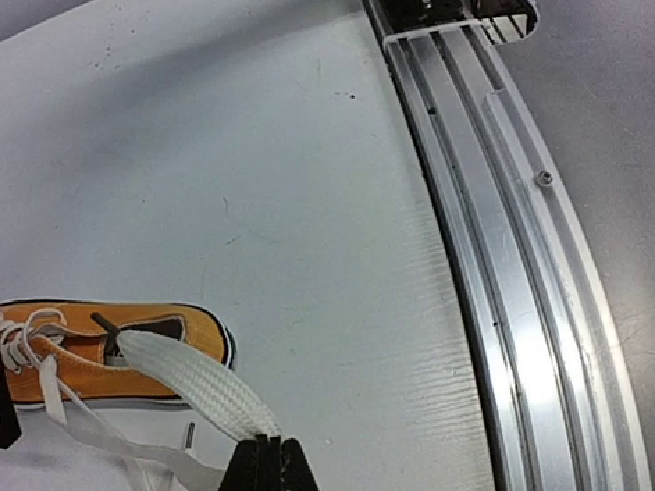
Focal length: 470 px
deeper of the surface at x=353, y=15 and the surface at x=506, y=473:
The surface at x=353, y=15
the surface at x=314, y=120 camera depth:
37.4 cm
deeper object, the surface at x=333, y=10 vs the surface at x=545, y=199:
The surface at x=333, y=10
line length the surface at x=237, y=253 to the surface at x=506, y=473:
23.1 cm
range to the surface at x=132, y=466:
27.7 cm
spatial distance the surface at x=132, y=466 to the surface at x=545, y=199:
33.2 cm
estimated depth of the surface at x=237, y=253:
33.4 cm
